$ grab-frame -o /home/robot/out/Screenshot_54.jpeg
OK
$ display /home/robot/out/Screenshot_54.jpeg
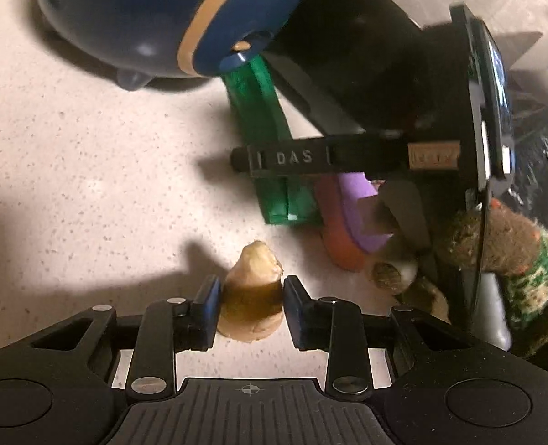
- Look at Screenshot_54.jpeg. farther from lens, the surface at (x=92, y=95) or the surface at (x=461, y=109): the surface at (x=92, y=95)
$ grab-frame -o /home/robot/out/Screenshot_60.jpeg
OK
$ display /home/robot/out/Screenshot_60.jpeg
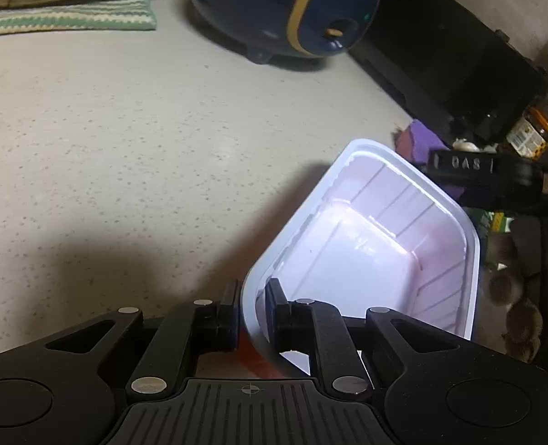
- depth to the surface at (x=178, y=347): 3.0 in
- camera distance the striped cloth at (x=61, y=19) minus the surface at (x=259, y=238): 1.9 in
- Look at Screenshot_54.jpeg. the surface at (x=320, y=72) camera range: 14.1 in
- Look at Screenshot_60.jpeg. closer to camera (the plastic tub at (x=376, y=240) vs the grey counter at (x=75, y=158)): the grey counter
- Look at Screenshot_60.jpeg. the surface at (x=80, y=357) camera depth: 2.5 in
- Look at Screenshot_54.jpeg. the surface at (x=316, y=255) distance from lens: 11.1 in
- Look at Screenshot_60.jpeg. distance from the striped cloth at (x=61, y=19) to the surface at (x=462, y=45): 18.9 in
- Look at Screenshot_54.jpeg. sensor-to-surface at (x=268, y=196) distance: 10.5 in
